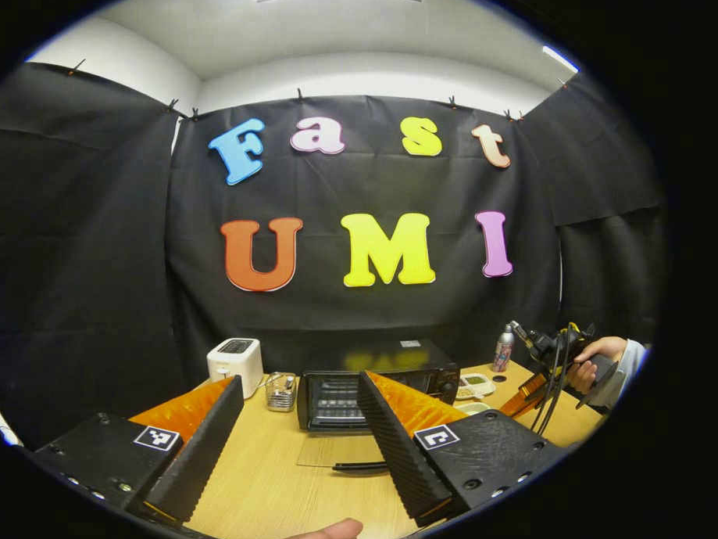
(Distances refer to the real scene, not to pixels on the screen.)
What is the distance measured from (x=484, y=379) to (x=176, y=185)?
4.572ft

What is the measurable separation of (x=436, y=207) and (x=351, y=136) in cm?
49.5

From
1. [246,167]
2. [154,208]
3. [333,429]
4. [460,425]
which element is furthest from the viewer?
[246,167]

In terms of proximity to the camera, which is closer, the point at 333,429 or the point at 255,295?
the point at 333,429

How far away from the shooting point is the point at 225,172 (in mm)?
877

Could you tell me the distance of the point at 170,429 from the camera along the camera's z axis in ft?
0.191

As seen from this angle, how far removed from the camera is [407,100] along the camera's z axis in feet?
3.241

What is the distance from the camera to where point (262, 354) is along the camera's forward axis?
80.6cm

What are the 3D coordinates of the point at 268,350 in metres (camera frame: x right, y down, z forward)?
(-0.313, 0.335, 0.811)

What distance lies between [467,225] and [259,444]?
1.029 meters

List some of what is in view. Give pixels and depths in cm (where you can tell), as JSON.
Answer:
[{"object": "wooden table", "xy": [274, 485]}, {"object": "electric oven", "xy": [383, 367], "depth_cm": 45.7}, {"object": "white wall", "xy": [352, 66]}]

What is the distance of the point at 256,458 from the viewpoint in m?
0.318

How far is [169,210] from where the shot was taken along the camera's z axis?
77.8 centimetres

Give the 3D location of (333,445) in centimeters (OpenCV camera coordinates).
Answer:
(-2.4, 40.9, 39.5)

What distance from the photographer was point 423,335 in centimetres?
84.9

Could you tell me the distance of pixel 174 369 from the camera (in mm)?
726

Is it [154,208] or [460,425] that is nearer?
[460,425]

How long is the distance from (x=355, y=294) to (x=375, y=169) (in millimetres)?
573
